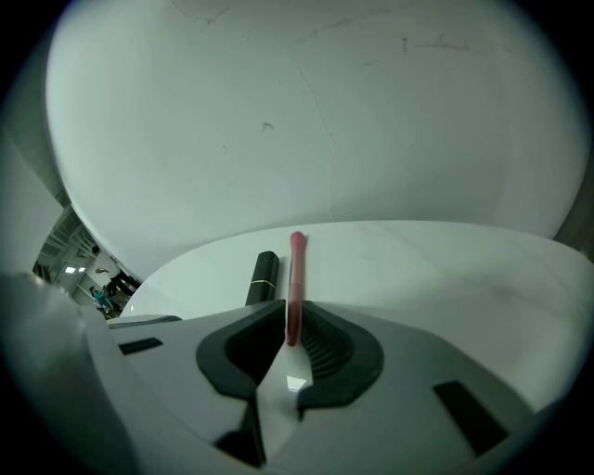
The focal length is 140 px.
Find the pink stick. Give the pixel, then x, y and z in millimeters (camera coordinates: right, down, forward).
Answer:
(295, 270), at (0, 35, 135)

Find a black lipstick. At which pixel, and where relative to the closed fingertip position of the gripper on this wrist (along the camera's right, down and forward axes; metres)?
[262,277], offset (-0.025, -0.012, 0.021)

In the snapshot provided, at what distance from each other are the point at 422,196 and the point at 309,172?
0.483 feet

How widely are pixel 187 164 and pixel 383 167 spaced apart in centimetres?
25.9

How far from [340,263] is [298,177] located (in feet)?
0.351

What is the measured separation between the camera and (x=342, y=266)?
0.411 ft

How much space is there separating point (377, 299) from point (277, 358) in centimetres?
9.2

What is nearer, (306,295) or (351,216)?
(306,295)

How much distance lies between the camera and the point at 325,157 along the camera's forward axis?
137 mm

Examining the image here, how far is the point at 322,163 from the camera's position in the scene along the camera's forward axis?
0.142 metres

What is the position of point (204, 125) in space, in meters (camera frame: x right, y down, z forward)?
(-0.108, -0.130, 0.125)

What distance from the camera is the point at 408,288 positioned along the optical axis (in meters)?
0.086

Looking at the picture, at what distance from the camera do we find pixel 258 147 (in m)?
0.140

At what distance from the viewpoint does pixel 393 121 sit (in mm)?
97

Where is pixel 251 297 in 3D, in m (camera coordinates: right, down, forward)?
(-0.039, 0.057, 0.117)

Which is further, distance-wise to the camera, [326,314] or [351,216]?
[351,216]

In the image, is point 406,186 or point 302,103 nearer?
point 302,103

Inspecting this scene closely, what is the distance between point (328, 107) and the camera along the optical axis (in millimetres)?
102

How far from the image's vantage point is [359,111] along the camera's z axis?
0.325 ft
